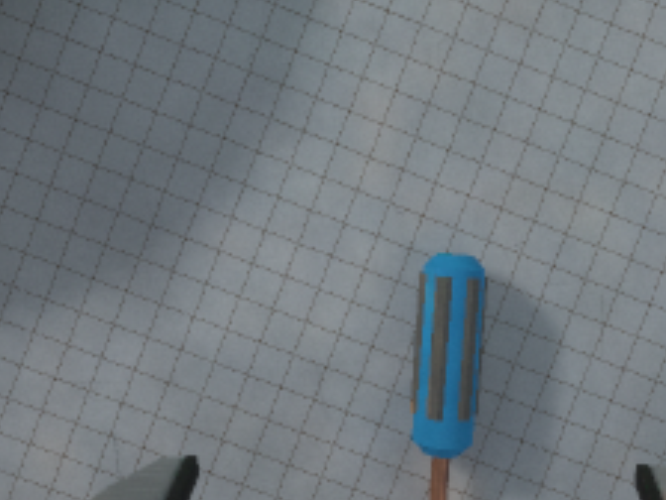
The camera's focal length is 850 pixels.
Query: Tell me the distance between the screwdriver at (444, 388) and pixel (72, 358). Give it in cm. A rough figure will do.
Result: 10 centimeters.
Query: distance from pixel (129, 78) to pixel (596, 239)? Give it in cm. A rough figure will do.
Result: 13 centimeters.
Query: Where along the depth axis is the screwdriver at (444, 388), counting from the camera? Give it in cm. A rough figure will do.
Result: 20 centimeters.
